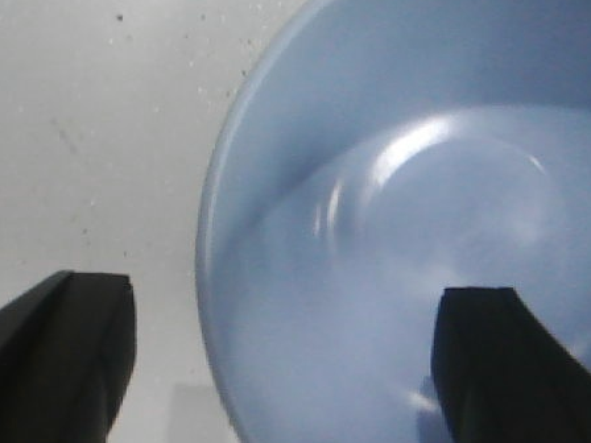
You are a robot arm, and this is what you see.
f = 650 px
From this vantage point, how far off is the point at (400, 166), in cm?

18.1 centimetres

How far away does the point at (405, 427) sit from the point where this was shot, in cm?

16.7 centimetres

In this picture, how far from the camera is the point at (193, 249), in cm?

19.0 centimetres

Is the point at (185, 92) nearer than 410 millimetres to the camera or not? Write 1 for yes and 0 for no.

1

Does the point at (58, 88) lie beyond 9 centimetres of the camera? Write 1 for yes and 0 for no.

1

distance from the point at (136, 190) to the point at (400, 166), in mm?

77 millimetres

